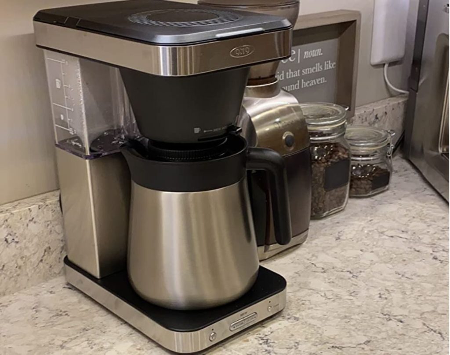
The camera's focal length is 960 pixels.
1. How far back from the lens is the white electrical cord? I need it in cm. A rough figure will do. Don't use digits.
One hundred seventy-two centimetres
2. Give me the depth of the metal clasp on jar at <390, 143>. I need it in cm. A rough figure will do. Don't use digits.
One hundred fifty-seven centimetres
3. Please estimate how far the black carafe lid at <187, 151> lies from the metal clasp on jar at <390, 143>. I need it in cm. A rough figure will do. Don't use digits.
Fifty-three centimetres
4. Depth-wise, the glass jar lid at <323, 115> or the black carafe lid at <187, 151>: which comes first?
The black carafe lid
